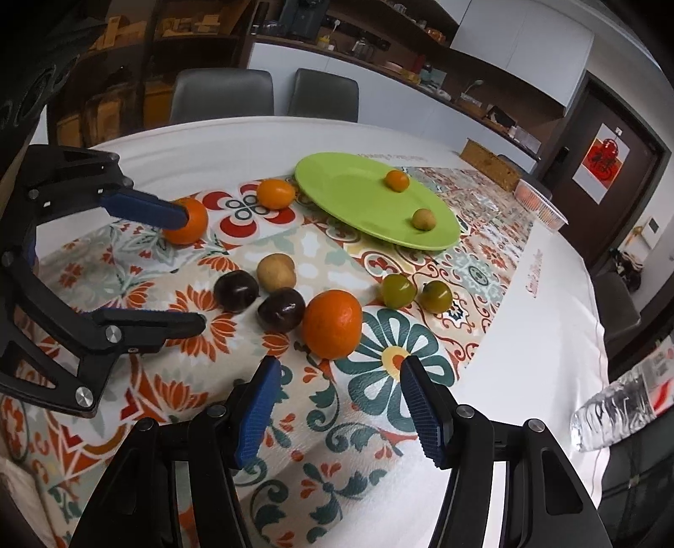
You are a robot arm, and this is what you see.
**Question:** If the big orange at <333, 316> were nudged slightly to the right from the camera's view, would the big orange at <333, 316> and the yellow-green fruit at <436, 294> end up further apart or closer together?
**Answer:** closer together

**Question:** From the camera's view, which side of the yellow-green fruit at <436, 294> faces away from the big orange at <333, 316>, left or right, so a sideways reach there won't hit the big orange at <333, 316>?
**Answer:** right

